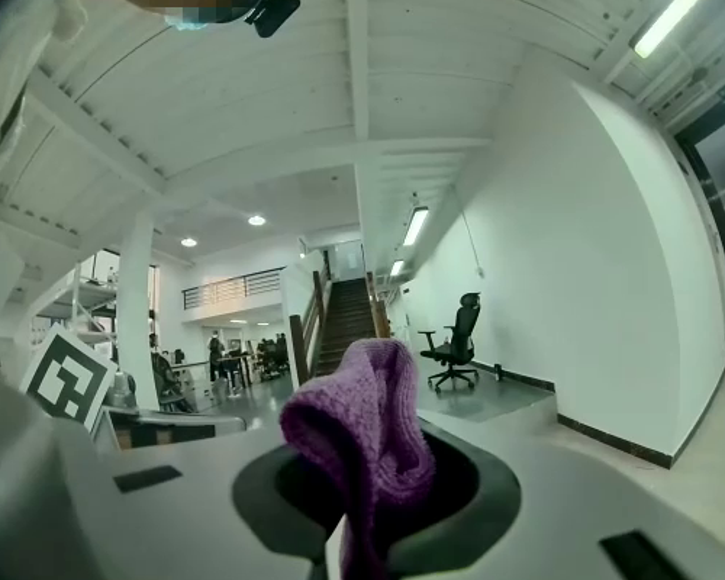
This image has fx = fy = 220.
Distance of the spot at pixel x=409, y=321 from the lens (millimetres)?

4467

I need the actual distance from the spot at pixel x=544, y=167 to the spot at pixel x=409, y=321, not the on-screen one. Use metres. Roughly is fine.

3.66

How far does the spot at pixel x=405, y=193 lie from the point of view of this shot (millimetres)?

2831

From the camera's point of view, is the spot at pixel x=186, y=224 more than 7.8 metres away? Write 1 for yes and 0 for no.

0

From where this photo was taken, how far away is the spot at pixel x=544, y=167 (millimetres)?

1174

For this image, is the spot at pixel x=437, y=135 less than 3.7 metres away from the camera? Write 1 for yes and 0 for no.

1

